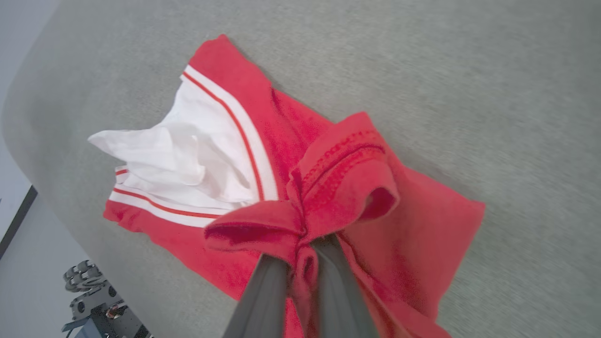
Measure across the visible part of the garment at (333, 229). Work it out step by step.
True span ≈ 25.5 cm
Edge pixels: (165, 118), (439, 300)
Apparent span = √((439 - 165)² + (300 - 118)²) = 329 px
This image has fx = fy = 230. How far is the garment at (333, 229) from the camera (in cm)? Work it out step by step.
Depth = focal length · true span / apparent span = 230 · 25.5 / 329 = 17.8 cm
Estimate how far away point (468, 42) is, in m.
0.184
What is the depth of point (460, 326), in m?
0.147
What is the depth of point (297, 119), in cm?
18.7
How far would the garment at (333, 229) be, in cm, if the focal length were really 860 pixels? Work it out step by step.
Depth = focal length · true span / apparent span = 860 · 25.5 / 329 = 66.7 cm
